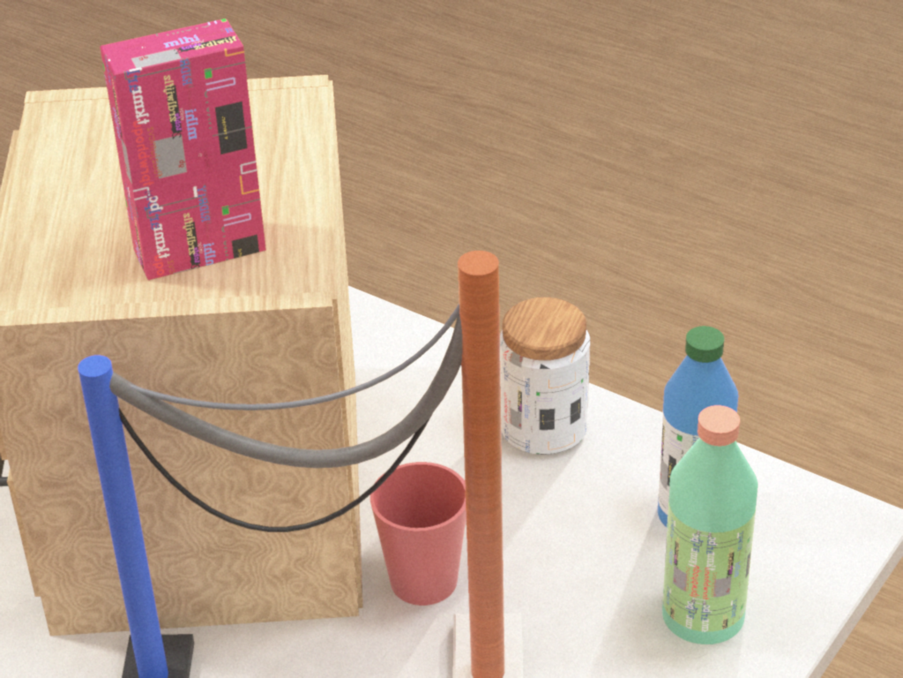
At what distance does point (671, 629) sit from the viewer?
1506 millimetres

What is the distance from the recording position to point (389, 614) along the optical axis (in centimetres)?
153.0

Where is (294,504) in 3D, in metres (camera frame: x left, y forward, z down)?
(0.119, 1.447, 0.126)

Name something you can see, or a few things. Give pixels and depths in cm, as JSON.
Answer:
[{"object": "box", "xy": [185, 146], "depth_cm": 130.4}, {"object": "bottle", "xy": [710, 533], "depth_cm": 141.9}]

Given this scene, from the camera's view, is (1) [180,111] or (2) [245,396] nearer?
(1) [180,111]

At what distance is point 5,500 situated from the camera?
1.65m

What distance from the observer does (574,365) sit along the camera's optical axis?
63.38 inches

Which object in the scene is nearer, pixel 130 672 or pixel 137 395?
pixel 137 395

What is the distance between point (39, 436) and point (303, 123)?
330 millimetres

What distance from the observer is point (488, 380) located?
1.26 m

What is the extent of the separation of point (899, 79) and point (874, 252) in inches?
20.22

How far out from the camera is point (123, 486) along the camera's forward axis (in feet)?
4.36

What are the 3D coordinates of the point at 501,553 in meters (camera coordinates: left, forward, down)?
(-0.036, 1.372, 0.154)

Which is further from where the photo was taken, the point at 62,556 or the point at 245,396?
the point at 62,556

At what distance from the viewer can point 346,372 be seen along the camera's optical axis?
1.46 metres

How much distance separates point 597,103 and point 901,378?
0.83 metres

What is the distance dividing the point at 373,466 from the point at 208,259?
35.9cm

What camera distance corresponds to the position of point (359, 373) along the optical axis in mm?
1764
